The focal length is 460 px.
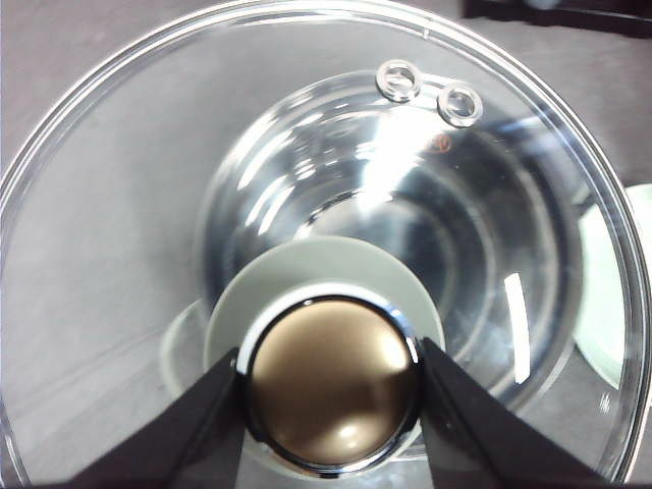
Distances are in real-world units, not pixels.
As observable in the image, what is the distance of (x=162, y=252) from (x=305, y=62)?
23.1cm

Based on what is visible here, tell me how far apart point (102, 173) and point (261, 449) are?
39.3 centimetres

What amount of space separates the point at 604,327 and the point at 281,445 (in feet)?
1.139

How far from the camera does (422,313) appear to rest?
13.4 centimetres

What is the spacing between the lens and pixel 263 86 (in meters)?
0.456

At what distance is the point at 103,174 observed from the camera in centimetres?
42.8

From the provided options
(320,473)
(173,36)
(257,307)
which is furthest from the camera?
(173,36)

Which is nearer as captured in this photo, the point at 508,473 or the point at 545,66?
the point at 508,473

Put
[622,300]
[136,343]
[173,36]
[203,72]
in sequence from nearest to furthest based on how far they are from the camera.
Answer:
[173,36] < [622,300] < [136,343] < [203,72]

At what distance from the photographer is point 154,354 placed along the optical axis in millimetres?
400

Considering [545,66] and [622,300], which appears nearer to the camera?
[622,300]

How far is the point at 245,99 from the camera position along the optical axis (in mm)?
453

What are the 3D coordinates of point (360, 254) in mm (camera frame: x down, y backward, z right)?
(3, -128, 6)

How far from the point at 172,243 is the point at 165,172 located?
6.8 cm

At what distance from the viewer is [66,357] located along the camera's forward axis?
395 mm

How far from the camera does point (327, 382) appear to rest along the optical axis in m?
0.104

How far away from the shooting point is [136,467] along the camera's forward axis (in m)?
0.071

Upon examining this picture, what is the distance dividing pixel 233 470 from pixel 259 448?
11 millimetres

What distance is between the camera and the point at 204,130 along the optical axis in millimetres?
443

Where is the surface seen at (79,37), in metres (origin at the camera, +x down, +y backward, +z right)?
(-0.202, -0.455, -0.254)

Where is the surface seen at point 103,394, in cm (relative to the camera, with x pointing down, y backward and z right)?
(12.7, -39.1, -19.8)

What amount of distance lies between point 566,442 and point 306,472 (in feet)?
1.288

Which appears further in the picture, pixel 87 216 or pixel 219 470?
pixel 87 216
